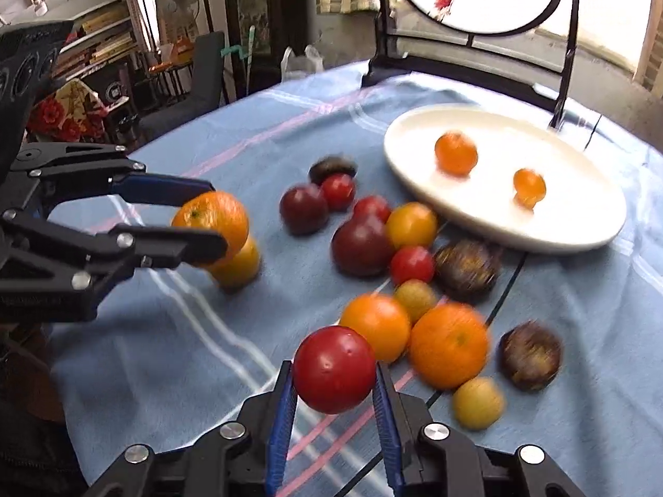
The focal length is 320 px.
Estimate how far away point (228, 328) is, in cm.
19.8
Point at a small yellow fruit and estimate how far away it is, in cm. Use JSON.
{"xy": [477, 402], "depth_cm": 13.9}
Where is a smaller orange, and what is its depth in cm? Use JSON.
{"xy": [375, 316], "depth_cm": 16.2}
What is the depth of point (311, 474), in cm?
14.0
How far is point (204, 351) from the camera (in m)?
0.19
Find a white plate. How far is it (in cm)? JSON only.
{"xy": [582, 212], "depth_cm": 24.2}
